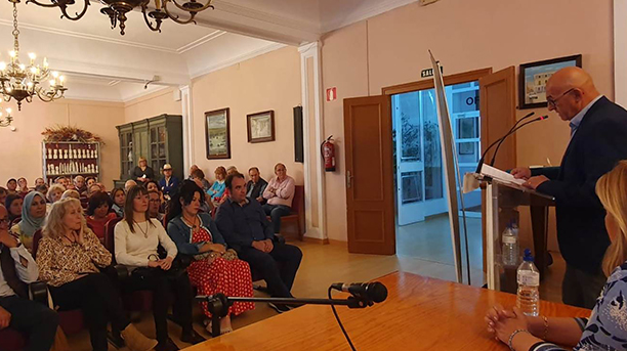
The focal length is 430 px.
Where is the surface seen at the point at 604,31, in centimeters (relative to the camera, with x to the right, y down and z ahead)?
(238, -118, 377)

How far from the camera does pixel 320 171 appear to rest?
6049 millimetres

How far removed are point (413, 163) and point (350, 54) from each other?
9.99ft

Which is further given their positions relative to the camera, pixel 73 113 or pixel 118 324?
pixel 73 113

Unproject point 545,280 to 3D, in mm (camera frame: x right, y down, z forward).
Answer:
(1897, 877, 3670)

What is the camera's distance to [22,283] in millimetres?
2319

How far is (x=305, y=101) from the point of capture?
613 cm

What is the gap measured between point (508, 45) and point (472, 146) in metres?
4.46

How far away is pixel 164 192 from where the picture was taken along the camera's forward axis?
769 cm

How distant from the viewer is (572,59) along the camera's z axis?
3.89 metres

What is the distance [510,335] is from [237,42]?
22.0ft

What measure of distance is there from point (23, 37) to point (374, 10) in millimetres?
5138

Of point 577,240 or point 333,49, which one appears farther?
point 333,49

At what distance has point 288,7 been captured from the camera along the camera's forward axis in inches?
212

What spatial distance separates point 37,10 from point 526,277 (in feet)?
20.7

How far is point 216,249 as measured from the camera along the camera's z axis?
309 cm

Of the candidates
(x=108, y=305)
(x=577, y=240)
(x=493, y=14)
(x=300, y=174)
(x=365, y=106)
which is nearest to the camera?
(x=577, y=240)

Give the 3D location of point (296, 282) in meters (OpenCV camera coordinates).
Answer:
(-0.18, 1.06, 4.17)

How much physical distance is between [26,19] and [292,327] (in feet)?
21.1

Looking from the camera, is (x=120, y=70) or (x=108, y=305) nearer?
(x=108, y=305)

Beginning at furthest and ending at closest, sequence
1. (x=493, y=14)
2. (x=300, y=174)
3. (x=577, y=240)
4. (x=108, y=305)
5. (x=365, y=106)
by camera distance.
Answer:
(x=300, y=174) > (x=365, y=106) > (x=493, y=14) > (x=108, y=305) > (x=577, y=240)

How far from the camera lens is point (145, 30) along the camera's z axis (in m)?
6.43

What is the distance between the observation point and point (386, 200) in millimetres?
5273
